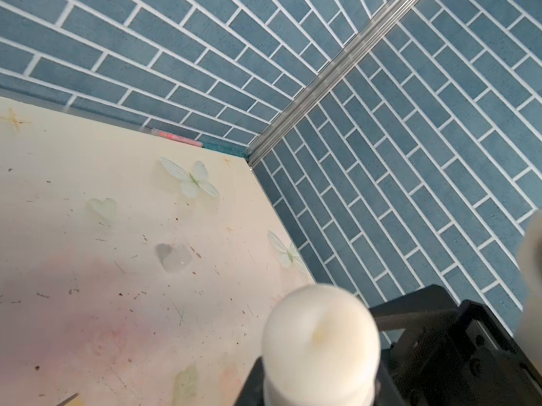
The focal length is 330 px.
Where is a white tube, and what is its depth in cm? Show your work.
Pixel: (319, 334)
Edges: (264, 366), (378, 361)
Span in the image = √((378 − 264)² + (366 − 361)²) = 114 px
True span ≈ 2.2 cm
Depth = focal length × true span / span in the image = 330 × 2.2 / 114 = 6.4 cm
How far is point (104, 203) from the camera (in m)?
0.41
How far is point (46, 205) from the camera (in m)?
0.35
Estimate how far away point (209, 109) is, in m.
0.66
